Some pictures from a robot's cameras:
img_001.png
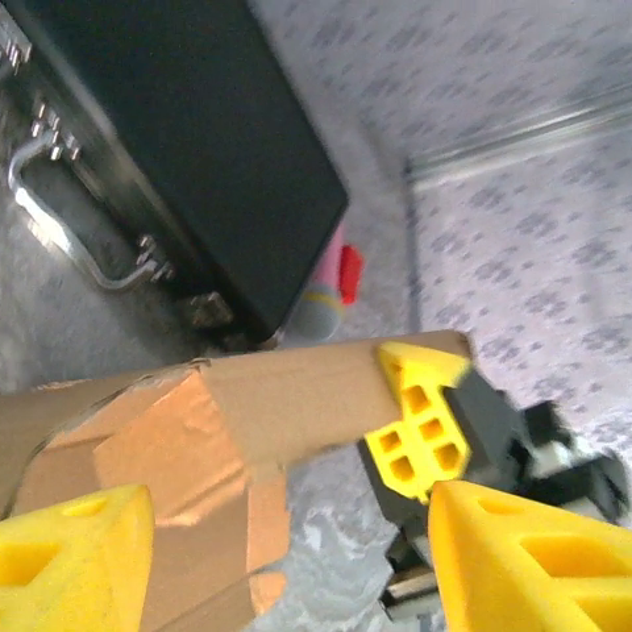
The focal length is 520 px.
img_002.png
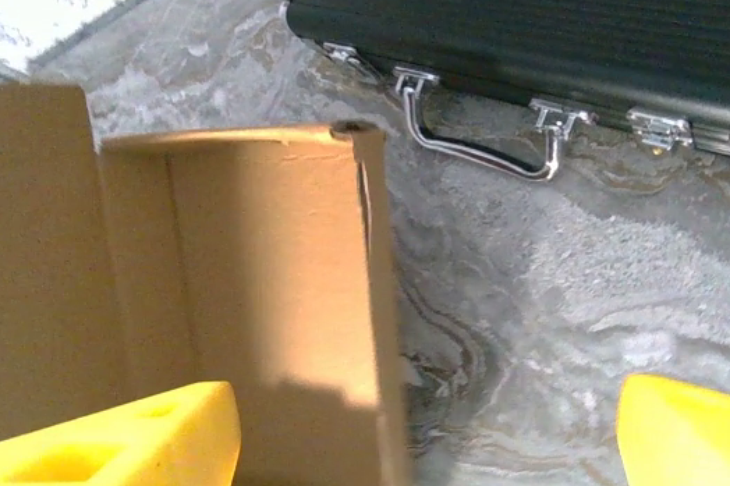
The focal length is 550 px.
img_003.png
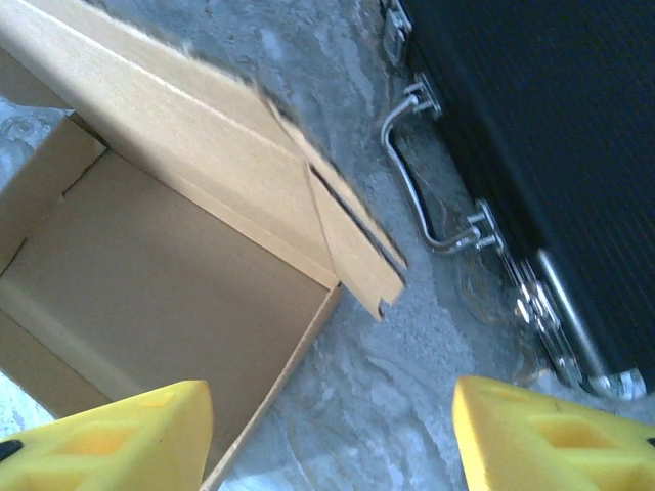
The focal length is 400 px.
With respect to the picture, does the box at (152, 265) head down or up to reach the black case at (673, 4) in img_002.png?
up
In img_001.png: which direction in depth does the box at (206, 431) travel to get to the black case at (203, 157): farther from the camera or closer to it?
farther
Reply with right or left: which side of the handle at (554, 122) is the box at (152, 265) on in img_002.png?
left
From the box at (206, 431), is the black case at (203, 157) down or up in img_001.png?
up
